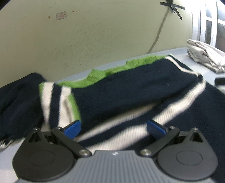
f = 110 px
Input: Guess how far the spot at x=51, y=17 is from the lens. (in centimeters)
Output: 19.8 cm
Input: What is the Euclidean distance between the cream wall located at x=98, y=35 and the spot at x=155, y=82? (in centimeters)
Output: 23.8 cm
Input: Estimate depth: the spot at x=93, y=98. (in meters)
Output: 0.173 m
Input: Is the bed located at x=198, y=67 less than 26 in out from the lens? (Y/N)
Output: Y
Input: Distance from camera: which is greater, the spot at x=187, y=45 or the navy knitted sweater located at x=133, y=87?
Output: the spot at x=187, y=45
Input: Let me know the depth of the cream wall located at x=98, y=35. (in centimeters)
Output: 29.6 cm
